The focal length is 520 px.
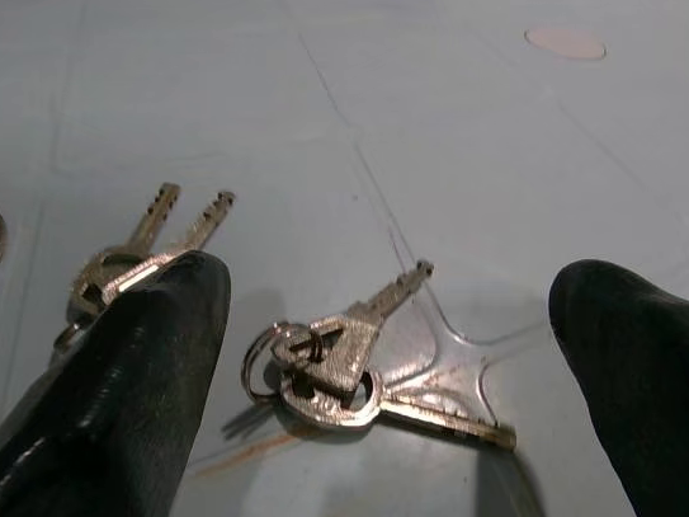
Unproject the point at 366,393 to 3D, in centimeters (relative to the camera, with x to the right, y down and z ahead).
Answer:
(0.5, 3.1, 12.0)

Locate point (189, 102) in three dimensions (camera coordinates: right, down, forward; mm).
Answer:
(-63, -63, 207)

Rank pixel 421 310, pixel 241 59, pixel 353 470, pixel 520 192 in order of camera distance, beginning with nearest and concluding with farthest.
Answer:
pixel 353 470, pixel 421 310, pixel 520 192, pixel 241 59

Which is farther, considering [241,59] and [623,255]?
[241,59]

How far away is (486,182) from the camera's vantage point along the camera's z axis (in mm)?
184

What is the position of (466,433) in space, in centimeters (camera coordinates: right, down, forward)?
(2.7, 3.9, 11.4)

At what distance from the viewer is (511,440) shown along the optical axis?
114 mm

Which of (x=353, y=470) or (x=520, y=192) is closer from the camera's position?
(x=353, y=470)

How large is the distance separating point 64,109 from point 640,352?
206 mm

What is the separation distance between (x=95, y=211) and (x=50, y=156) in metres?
0.037

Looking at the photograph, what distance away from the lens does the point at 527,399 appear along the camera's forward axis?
0.122 metres

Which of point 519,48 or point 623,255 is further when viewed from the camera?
point 519,48

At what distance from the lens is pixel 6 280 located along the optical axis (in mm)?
135

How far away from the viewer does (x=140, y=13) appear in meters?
0.271

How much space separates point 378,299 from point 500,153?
0.313 feet

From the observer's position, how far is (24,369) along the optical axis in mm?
117

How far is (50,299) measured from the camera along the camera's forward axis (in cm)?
13.1

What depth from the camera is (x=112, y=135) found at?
18.6 centimetres

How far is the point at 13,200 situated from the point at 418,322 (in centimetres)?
12.8

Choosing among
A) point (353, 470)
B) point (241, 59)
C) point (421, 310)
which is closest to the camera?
point (353, 470)

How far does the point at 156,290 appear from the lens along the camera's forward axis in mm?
77

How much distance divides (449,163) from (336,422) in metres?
0.115

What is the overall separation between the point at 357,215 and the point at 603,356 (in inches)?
3.70
